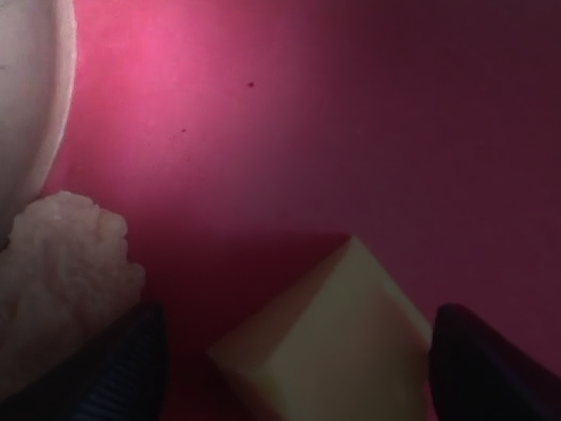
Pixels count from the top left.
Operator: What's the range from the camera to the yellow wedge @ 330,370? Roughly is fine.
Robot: 101 millimetres
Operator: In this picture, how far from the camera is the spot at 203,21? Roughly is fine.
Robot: 133 millimetres
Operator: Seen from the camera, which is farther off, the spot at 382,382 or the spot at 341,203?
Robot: The spot at 341,203
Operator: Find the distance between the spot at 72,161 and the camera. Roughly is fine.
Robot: 134 millimetres
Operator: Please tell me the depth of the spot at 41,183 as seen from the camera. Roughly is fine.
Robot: 124 millimetres
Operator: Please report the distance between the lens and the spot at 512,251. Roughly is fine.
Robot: 134 millimetres
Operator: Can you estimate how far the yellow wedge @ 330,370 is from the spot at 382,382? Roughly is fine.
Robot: 14 millimetres
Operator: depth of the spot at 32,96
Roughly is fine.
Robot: 126 millimetres
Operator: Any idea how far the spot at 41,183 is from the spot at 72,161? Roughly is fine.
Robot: 12 millimetres
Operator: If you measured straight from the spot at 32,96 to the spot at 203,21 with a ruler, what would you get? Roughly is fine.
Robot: 45 millimetres
